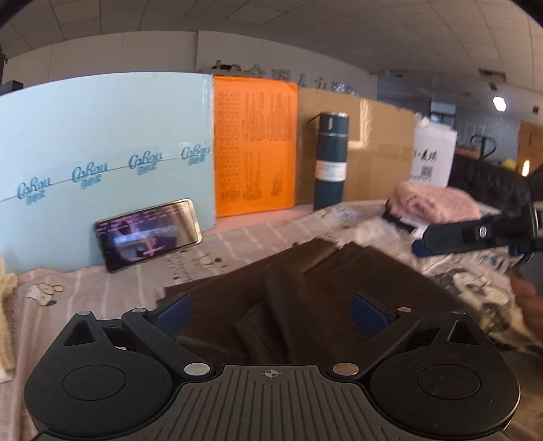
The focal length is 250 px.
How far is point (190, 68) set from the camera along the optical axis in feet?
10.374

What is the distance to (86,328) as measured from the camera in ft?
0.242

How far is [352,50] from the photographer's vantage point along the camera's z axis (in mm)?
3473

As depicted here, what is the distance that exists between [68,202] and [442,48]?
15.619ft

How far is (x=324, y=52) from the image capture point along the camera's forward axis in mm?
3757

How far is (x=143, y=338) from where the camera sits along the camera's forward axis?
0.072m

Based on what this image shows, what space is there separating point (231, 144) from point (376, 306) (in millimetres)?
363

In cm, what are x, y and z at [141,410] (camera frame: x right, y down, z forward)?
(-2.9, 4.0, 4.1)

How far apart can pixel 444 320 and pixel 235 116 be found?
403 mm

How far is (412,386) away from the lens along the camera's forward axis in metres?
0.048

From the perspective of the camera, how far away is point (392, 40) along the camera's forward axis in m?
2.834

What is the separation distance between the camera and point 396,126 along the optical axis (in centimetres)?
51.8

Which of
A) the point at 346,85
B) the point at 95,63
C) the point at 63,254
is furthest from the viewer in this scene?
the point at 346,85

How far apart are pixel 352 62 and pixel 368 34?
115.5cm

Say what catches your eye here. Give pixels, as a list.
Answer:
- folded brown cloth (305, 271)

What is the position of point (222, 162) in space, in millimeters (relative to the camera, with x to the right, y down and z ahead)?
(-84, -118, 402)

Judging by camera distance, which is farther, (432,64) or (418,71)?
(418,71)

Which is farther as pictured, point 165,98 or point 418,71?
point 418,71
